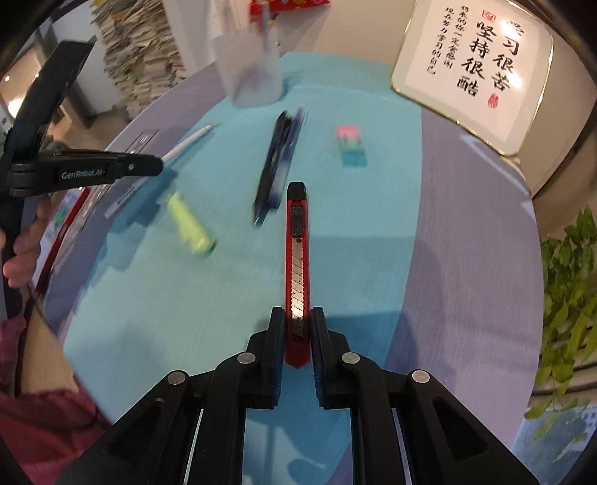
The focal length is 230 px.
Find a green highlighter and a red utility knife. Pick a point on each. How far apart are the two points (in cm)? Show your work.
Green highlighter: pixel (188, 225), depth ≈ 15.0 cm
Red utility knife: pixel (297, 238), depth ≈ 14.0 cm
Gap in the image plane ≈ 7.9 cm
Depth gap = 15.0 − 14.0 = 1.0 cm
Straight-line distance = √(gap in the image plane² + depth gap²) = √(7.9² + 1.0²) = 8.0 cm
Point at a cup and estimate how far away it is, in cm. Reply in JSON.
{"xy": [252, 75], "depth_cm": 18.8}
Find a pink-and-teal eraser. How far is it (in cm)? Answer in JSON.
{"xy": [350, 146], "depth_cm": 16.9}
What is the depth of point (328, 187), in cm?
16.5
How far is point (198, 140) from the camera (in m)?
0.209
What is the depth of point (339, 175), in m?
0.169
